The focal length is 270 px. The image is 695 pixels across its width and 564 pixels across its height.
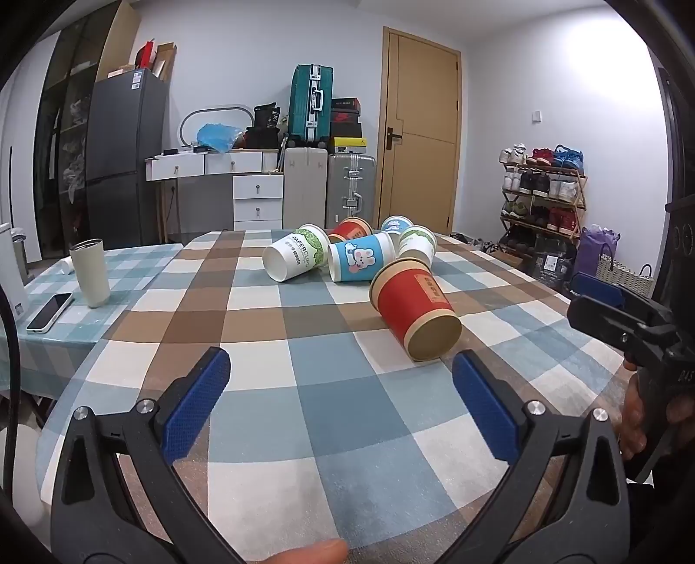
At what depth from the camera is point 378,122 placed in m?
2.177

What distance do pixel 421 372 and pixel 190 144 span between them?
85.00 inches

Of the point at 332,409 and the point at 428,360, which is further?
the point at 428,360

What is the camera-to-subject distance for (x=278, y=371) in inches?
8.06

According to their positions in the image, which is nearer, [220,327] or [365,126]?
[220,327]

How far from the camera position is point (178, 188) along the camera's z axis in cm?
184.0

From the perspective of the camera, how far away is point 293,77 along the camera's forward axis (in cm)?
157.2

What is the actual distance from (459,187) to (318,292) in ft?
9.261

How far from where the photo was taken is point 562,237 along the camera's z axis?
126.7 cm

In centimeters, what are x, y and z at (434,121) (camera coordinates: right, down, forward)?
(96.4, -155.3, 231.0)

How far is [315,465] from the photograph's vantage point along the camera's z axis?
0.127 meters

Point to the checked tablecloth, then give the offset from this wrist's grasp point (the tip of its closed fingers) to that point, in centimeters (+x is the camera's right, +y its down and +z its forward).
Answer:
(303,434), offset (-2.4, 7.0, 1.9)

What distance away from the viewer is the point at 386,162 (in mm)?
2343

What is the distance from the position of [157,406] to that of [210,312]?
23.4 centimetres

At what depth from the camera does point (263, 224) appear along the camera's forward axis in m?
1.788

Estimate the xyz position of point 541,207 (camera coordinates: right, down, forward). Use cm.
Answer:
(147.2, -47.9, 151.6)

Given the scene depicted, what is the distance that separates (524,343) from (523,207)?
6.359ft

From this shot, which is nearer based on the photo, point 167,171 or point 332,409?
point 332,409
